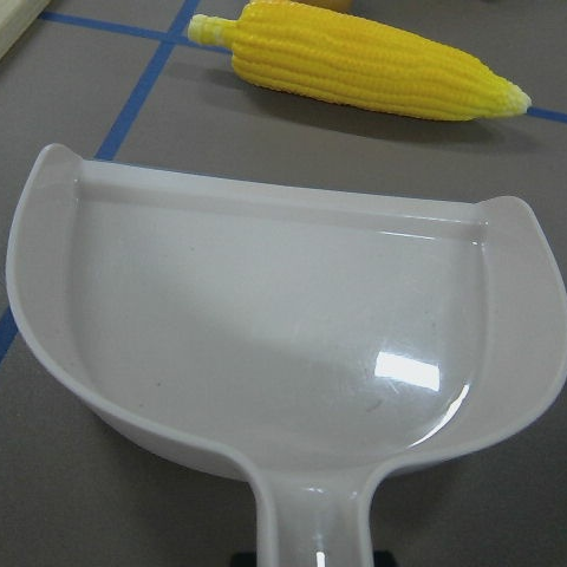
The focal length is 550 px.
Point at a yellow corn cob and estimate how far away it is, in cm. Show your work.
Pixel: (297, 47)
Edge pixels: (191, 24), (529, 102)
Size in pixels = √((529 − 191)² + (102 − 24)²) = 347 px
True size ≈ 20.9 cm
Depth = focal length × true size ÷ size in pixels = 550 × 20.9 ÷ 347 = 33.1 cm
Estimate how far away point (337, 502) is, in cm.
13.3
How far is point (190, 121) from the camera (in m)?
0.331
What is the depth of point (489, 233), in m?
0.276
